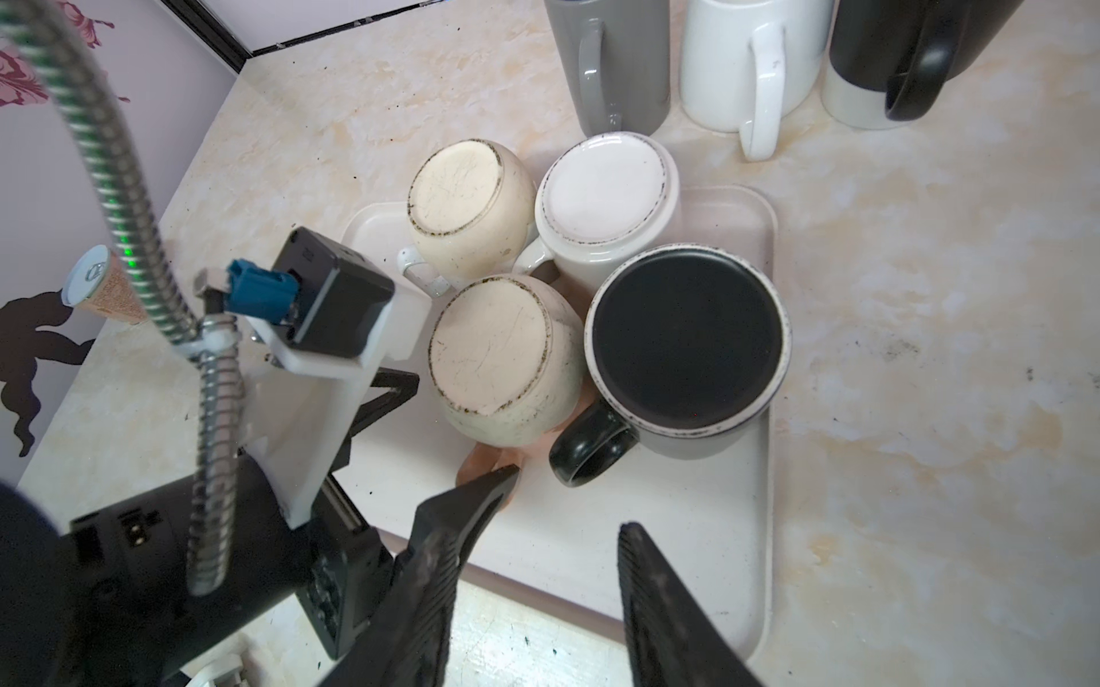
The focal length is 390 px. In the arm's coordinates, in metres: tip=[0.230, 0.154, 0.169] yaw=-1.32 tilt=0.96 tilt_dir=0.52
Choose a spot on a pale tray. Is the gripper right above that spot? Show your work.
Pale tray: at (714, 536)
Going straight down, the gripper lands at: (624, 528)
Gap right in the picture ≈ 0.048 m
Gap up in the picture ≈ -0.003 m
Picture right, in the arm's axes = (cos(yaw), sin(yaw)) = (cos(-1.32), sin(-1.32)) = (0.248, -0.969)
Picture up, in the arm's axes = (-sin(yaw), cos(yaw)) = (0.969, 0.248)
Move = gap right · picture right + gap up · picture up = 0.048 · (0.248, -0.969) + (-0.003) · (0.969, 0.248) = (0.009, -0.047) m
New position = tip + move = (0.230, 0.154) + (0.009, -0.047) = (0.239, 0.107) m
Distance to move = √(0.009² + (-0.047)²) = 0.048 m
Lined up (within 0.02 m)? 0.048 ≥ 0.02, so no
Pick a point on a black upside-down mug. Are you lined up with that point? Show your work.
Black upside-down mug: at (685, 351)
Going straight down, the gripper lands at: (624, 528)
Gap right in the picture ≈ 0.045 m
Gap up in the picture ≈ 0.063 m
Picture right, in the arm's axes = (cos(yaw), sin(yaw)) = (cos(-1.32), sin(-1.32)) = (0.248, -0.969)
Picture up, in the arm's axes = (-sin(yaw), cos(yaw)) = (0.969, 0.248)
Move = gap right · picture right + gap up · picture up = 0.045 · (0.248, -0.969) + 0.063 · (0.969, 0.248) = (0.072, -0.028) m
New position = tip + move = (0.230, 0.154) + (0.072, -0.028) = (0.302, 0.126) m
Distance to move = √(0.072² + (-0.028)²) = 0.077 m
Lined up (within 0.02 m)? 0.077 ≥ 0.02, so no
